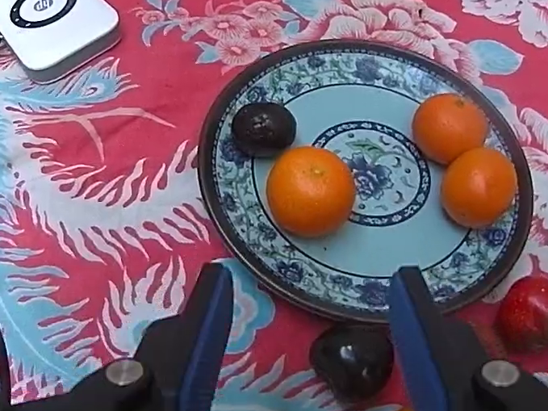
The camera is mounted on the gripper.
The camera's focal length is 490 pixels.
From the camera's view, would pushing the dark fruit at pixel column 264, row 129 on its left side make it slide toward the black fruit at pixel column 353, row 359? Yes.
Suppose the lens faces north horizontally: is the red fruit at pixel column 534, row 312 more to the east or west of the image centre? East.
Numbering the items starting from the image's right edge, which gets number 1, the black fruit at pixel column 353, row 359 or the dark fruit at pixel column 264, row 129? The black fruit.
